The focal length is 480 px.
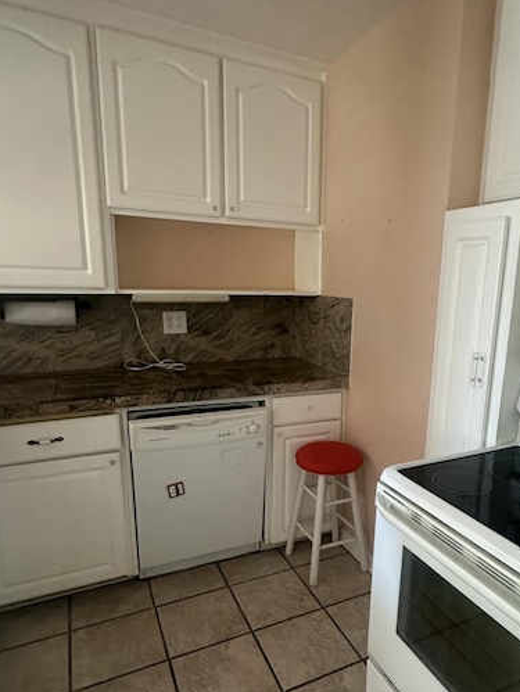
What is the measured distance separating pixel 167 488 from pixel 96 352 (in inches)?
32.0

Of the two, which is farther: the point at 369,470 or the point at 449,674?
the point at 369,470

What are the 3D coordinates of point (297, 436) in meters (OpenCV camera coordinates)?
(0.19, 0.45, 2.29)

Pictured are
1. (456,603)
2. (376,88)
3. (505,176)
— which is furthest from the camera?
(376,88)

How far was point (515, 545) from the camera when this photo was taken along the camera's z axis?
902 mm

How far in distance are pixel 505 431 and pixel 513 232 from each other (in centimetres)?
63

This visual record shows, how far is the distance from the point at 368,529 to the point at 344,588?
30cm

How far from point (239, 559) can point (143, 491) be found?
2.08ft

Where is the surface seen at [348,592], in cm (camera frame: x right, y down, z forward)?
(41, 112, 203)

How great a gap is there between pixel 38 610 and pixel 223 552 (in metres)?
0.79

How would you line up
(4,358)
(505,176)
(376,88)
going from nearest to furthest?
(505,176) → (376,88) → (4,358)

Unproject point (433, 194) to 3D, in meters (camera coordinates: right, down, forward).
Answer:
(0.63, -0.53, 1.70)

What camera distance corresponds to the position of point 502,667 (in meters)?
0.90

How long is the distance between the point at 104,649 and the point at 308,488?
1.07 metres

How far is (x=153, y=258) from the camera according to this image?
2.62 m

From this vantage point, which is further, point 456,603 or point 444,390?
point 444,390

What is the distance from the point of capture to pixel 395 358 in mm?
1930

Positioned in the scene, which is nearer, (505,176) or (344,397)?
(505,176)

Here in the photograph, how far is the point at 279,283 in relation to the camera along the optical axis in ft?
9.35

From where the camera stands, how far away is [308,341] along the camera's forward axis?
2.66 meters

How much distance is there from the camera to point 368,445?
216 centimetres

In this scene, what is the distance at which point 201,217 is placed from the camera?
2.28 m

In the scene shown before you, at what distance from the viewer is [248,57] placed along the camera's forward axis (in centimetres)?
225
